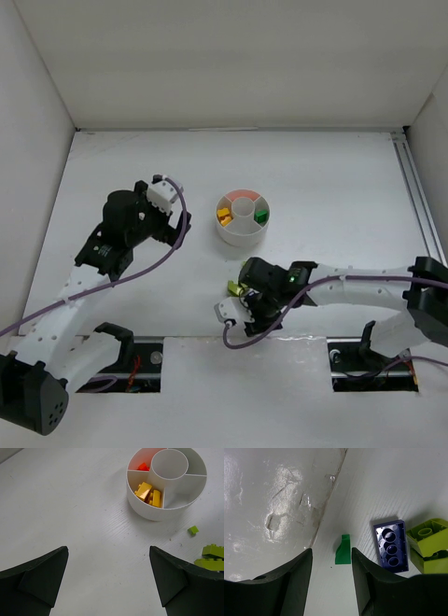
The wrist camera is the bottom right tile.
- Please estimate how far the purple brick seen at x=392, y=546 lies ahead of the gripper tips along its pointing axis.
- About 0.008 m
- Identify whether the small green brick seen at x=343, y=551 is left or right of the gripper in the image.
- Right
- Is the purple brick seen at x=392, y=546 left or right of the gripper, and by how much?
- Right by 0.069 m
